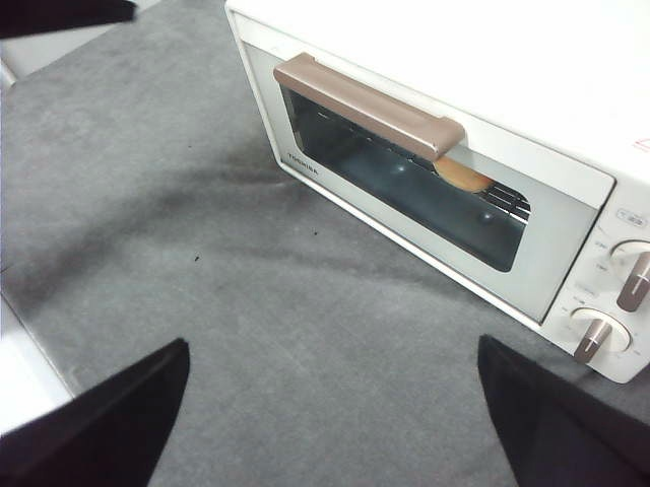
Prompt: image from the wrist: is it up or down to get on the handle at x=425, y=134
Response: up

Prompt: How far apart sideways are the gripper tips and the handle at x=425, y=134, and in what direction?
Response: 0.051 metres right

Prompt: How far does the hand need to go straight ahead to be even with the handle at x=425, y=134?
Response: around 0.157 metres

